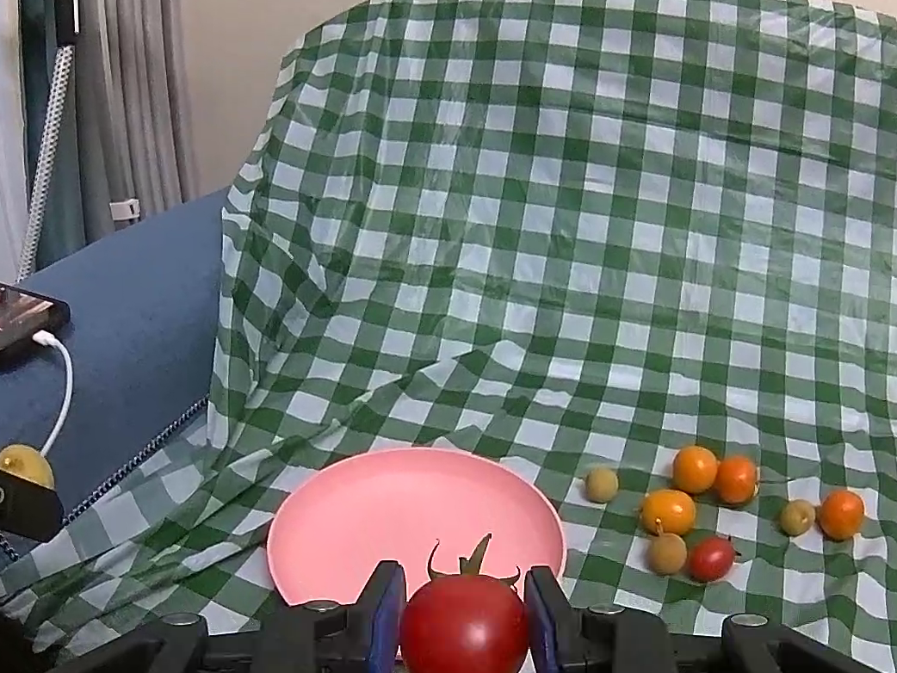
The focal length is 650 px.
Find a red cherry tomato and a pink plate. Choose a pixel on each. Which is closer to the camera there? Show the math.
Red cherry tomato: at (465, 626), depth ≈ 12.2 cm
Pink plate: at (379, 506), depth ≈ 46.8 cm
Comparison: 12.2 < 46.8
Closer to the camera: red cherry tomato
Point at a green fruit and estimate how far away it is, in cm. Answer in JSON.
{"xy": [599, 483], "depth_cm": 49.2}
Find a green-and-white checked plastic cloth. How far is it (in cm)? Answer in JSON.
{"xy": [551, 226], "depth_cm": 68.2}
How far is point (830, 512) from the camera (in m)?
0.438
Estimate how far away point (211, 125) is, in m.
1.020
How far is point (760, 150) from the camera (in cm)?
62.0
